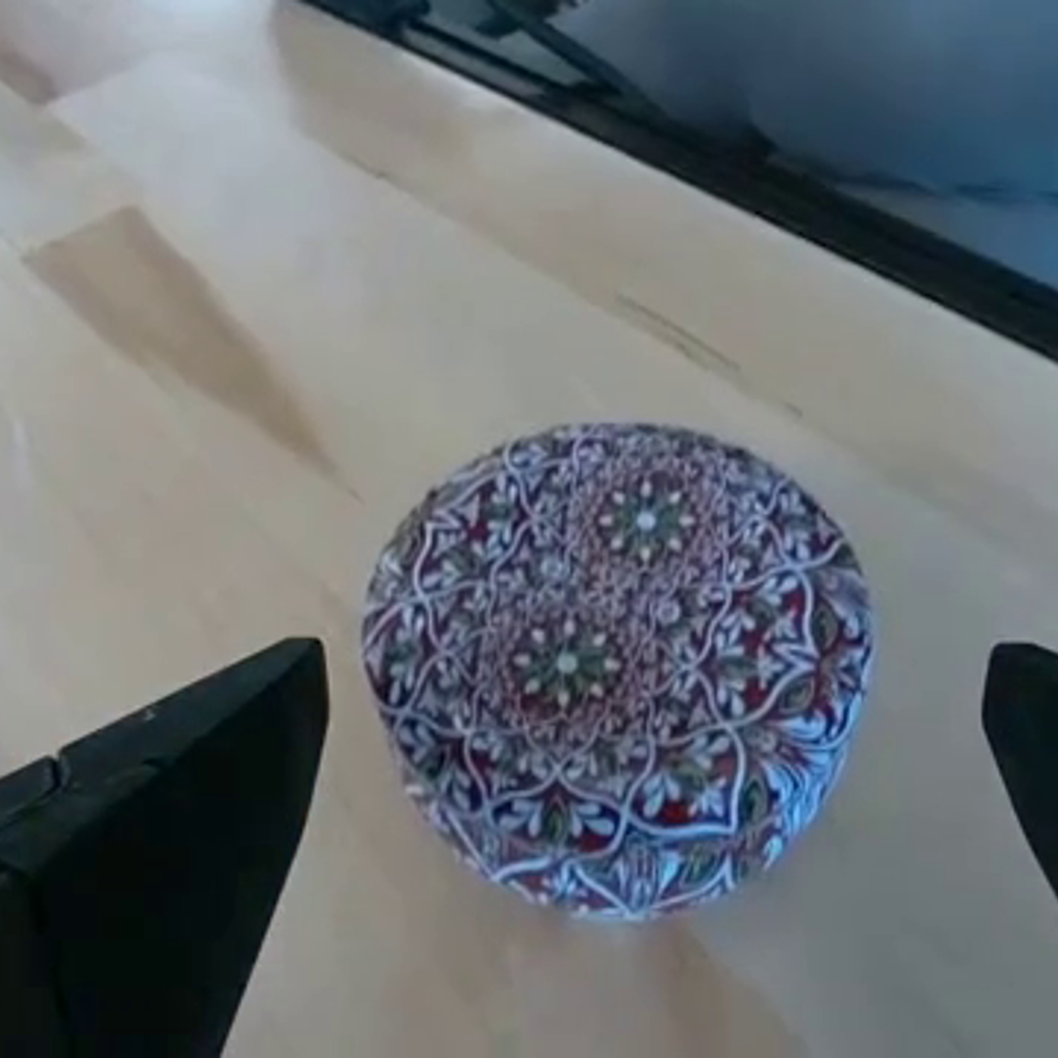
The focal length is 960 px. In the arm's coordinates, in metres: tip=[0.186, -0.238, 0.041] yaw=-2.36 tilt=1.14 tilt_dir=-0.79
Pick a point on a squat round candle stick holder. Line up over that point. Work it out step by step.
Squat round candle stick holder: pixel (621, 627)
Spot straight below the gripper: (656, 769)
Offset right in the picture: about -0.004 m
Offset up in the picture: about 0.022 m
Picture right, in the arm's axes = (cos(yaw), sin(yaw)) = (cos(-2.36), sin(-2.36)) = (-0.710, -0.704)
Picture up, in the arm's axes = (-sin(yaw), cos(yaw)) = (0.704, -0.710)
Move = offset right * picture right + offset up * picture up = -0.004 * (-0.710, -0.704) + 0.022 * (0.704, -0.710) = (0.018, -0.013) m
New position = tip + move = (0.186, -0.238) + (0.018, -0.013) = (0.204, -0.251) m
Length of the move = sqrt(0.018^2 + (-0.013)^2) = 0.022 m
Lined up before the move (within 0.02 m)? 0.022 >= 0.02, so no
